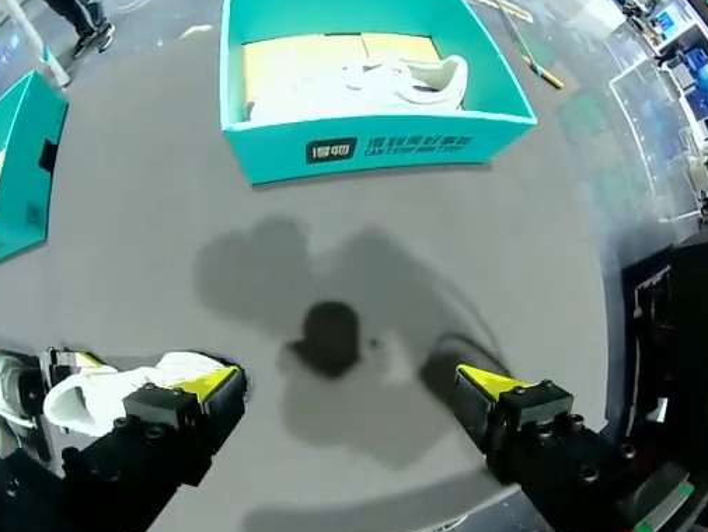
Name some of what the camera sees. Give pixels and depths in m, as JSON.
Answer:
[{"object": "table shoe", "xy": [104, 395], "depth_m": 0.266}]

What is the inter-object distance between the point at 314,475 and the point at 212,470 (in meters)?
0.15

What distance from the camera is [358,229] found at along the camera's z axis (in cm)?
38.6

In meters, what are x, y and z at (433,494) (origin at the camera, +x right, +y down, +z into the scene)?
(0.131, 0.364, 0.360)

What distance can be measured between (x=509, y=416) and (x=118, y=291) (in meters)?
0.45

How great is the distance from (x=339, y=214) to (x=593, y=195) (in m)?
2.04

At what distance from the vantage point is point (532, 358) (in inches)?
16.17

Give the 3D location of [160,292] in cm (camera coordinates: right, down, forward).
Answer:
(-25.7, 3.5, 33.5)

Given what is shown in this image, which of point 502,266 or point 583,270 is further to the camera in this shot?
point 583,270

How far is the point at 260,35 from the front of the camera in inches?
14.73

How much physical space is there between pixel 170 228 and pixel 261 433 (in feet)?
0.99

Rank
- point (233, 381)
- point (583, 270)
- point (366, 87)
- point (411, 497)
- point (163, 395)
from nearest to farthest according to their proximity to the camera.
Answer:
point (163, 395)
point (233, 381)
point (366, 87)
point (411, 497)
point (583, 270)

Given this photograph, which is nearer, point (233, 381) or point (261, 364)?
point (233, 381)

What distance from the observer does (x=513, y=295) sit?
41.6 cm

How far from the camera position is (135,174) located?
0.34m

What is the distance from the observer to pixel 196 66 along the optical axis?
1.230ft

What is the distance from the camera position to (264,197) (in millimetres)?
371

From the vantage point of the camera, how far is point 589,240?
1.528 feet
